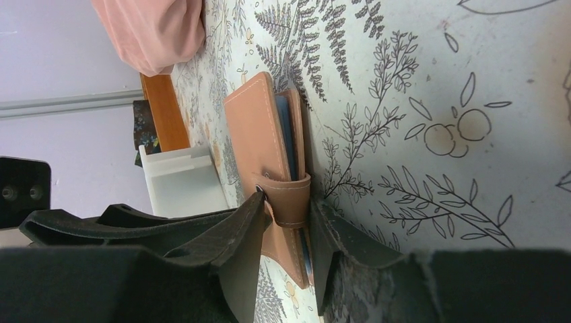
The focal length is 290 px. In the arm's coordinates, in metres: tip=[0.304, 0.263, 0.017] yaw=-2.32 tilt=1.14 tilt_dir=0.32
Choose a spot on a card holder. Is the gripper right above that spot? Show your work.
Card holder: at (252, 117)
Spot straight below the gripper: (286, 200)
Error right in the picture: about -0.028 m
Error up in the picture: about 0.038 m
Picture right, in the arm's axes = (cos(yaw), sin(yaw)) = (cos(-2.32), sin(-2.32)) = (-0.681, -0.732)
Picture up, in the arm's axes = (-sin(yaw), cos(yaw)) = (0.732, -0.681)
Move = error right * picture right + error up * picture up = -0.028 * (-0.681, -0.732) + 0.038 * (0.732, -0.681) = (0.047, -0.005) m
New position = tip + move = (0.304, 0.263) + (0.047, -0.005) = (0.351, 0.258) m
Distance to move = sqrt(0.047^2 + (-0.005)^2) = 0.047 m
Lined up (within 0.02 m)? 0.047 >= 0.02, so no
